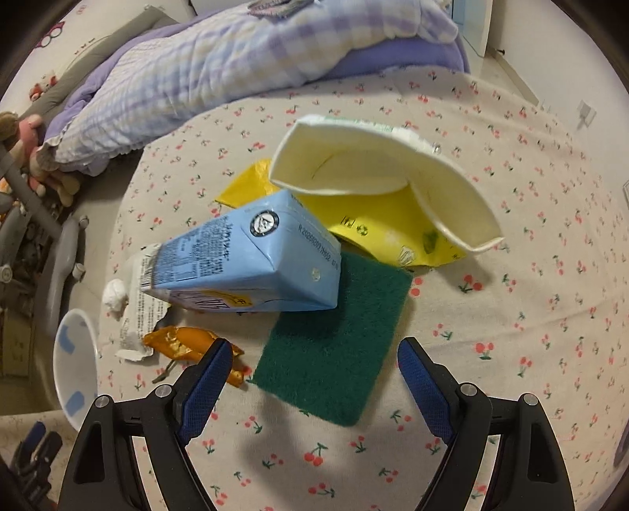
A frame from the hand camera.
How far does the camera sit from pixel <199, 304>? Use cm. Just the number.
13.0
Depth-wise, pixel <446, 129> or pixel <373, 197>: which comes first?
pixel <373, 197>
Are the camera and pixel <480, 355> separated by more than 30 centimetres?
no
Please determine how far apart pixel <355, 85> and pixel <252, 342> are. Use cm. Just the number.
29.8
